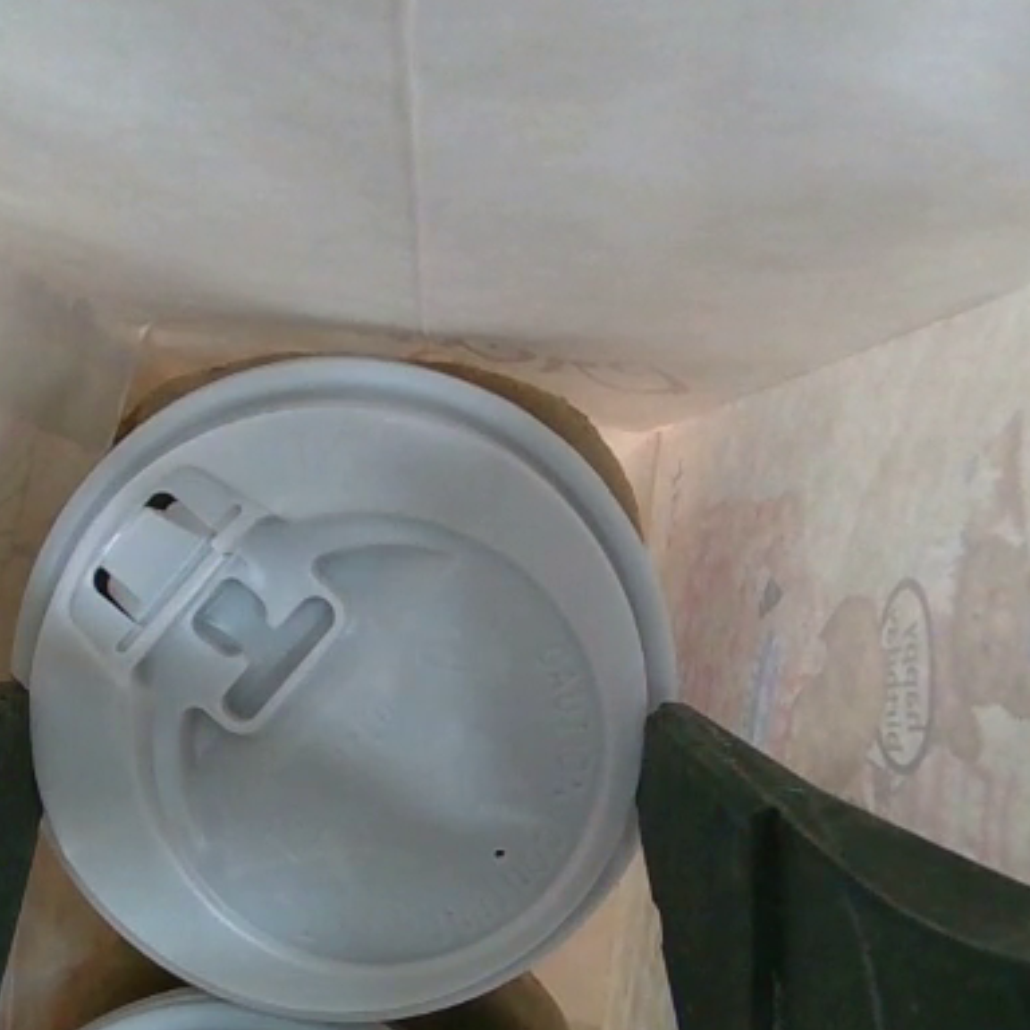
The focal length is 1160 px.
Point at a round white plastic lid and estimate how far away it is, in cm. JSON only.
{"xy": [341, 634], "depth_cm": 14.2}
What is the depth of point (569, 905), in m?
0.142
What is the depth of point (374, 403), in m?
0.141
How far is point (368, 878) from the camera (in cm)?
14.3
